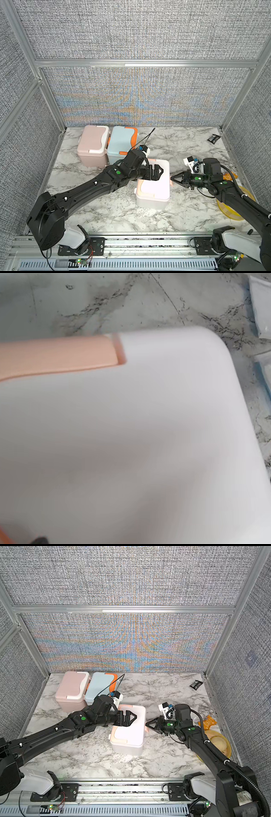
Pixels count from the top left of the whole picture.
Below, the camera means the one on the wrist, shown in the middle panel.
(1) What depth would a depth sensor at the camera report for point (237,483), in m? A rough figure will do.
Solution: 0.14
(2) From where this photo was taken, how far away is point (146,507), in m? A rough figure will do.
Solution: 0.13
(3) How far into the scene is point (147,347), counting from the camera, in m? A rough figure will do.
Solution: 0.14
(4) How far into the scene is point (124,322), counting from the camera, in m? A rough figure will do.
Solution: 0.31
(5) How far is point (207,332) from me, looking through this camera, in m? A rough figure will do.
Solution: 0.16
(6) Find the depth of point (177,304). Use m. A rough figure will do.
Solution: 0.34
(7) Estimate the real-world distance between point (237,483) and point (147,347). Use m. A rough figure will do.
Solution: 0.08
